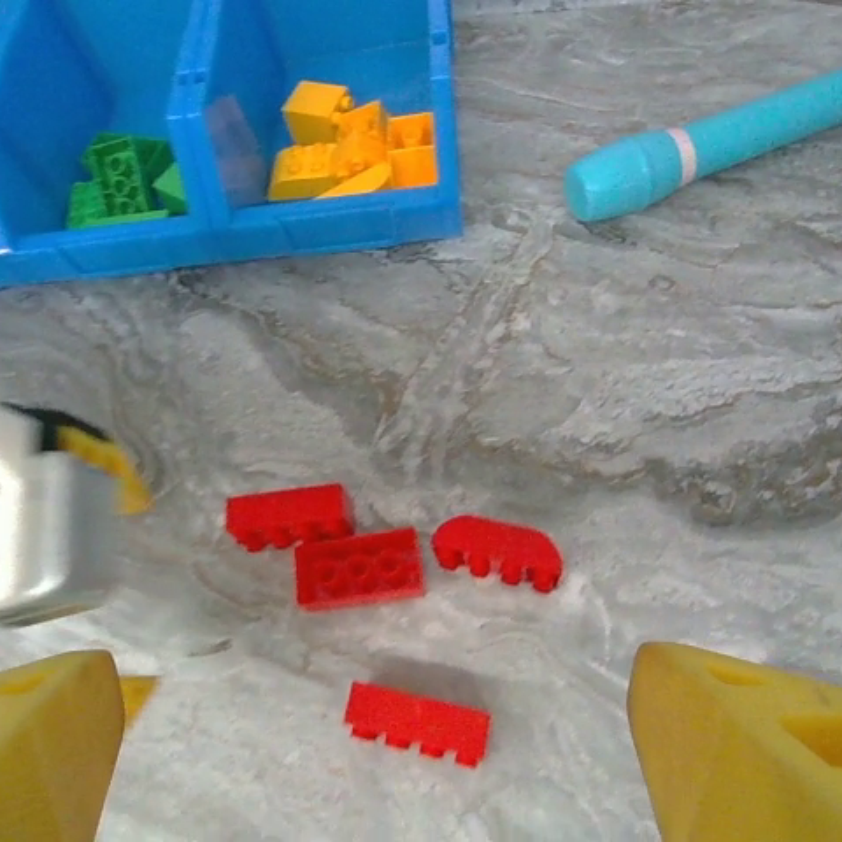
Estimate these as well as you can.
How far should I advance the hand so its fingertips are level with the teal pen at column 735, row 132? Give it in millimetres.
about 375mm
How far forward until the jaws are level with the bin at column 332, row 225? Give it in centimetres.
about 35.9cm
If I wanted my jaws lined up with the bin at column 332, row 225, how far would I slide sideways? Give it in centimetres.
2.2cm to the left
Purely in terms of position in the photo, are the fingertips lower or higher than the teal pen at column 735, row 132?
lower
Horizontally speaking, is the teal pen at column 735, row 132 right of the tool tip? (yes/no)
yes
